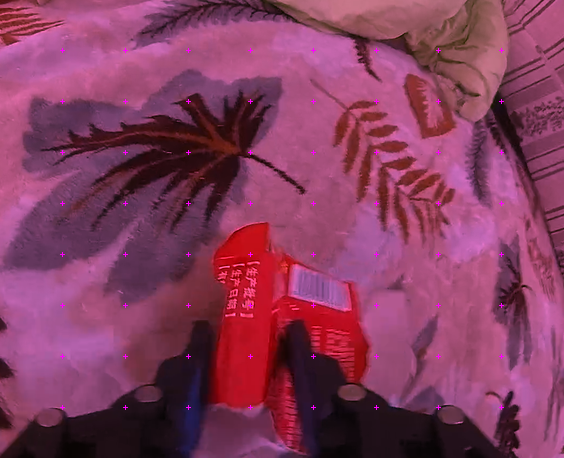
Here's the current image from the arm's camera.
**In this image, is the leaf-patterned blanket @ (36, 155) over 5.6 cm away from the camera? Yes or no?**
Yes.

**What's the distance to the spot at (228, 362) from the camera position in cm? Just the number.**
9.1

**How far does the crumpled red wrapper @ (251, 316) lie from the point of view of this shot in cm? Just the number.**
9.9

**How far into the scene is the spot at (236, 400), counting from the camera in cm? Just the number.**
8.4

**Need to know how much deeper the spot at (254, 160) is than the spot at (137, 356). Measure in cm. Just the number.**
7.2

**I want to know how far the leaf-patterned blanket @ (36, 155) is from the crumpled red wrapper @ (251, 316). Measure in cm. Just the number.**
11.5

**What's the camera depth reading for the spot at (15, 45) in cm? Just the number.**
12.1

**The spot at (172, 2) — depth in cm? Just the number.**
20.7

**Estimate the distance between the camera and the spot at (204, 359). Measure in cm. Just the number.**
8.9

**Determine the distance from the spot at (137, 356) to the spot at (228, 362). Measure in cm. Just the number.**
4.1

